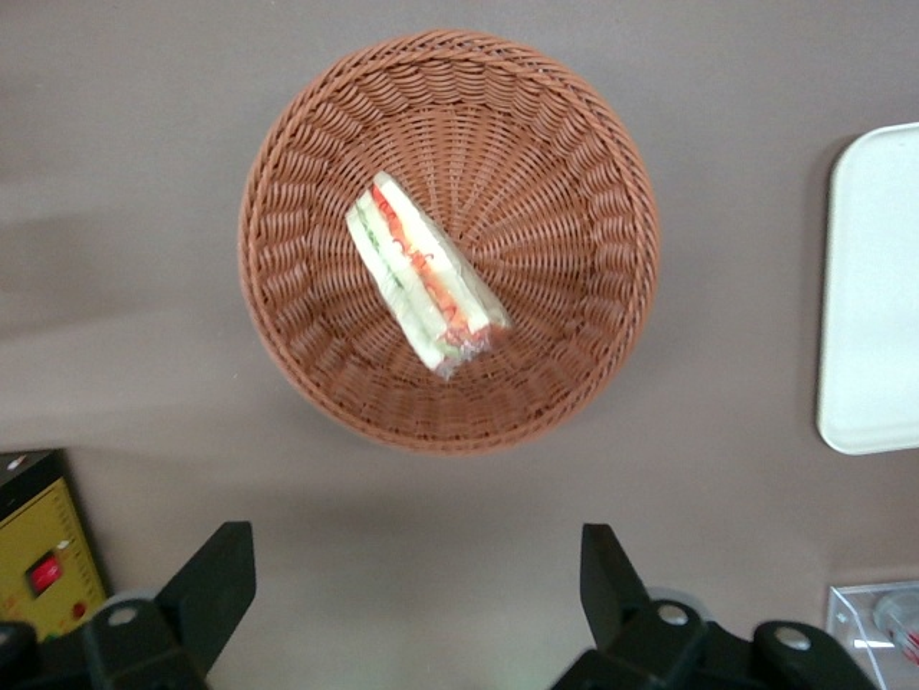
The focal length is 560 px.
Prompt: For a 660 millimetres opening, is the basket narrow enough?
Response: Yes

